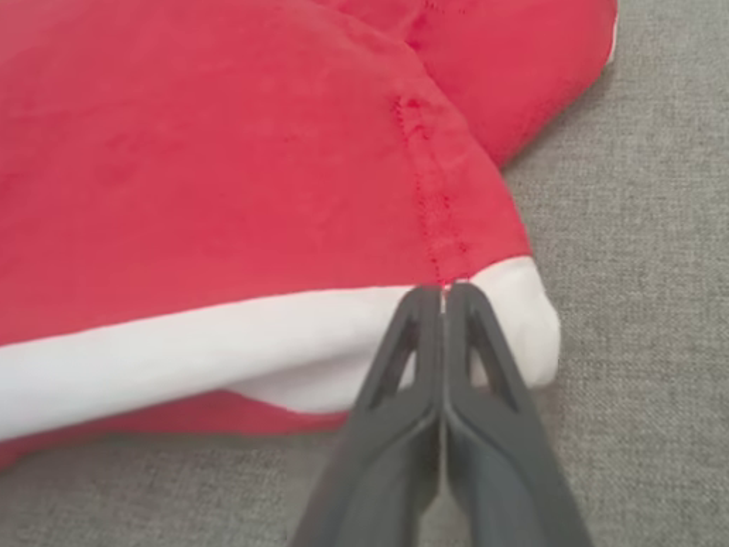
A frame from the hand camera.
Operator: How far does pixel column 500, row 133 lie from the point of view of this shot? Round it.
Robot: 0.19 metres.
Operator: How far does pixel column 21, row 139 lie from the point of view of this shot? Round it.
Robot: 0.18 metres.
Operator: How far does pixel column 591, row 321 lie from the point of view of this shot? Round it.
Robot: 0.15 metres.
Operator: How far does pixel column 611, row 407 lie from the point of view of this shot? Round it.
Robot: 0.13 metres.
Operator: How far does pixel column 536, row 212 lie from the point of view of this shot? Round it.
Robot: 0.18 metres.
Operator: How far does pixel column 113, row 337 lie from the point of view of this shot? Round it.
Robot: 0.13 metres.
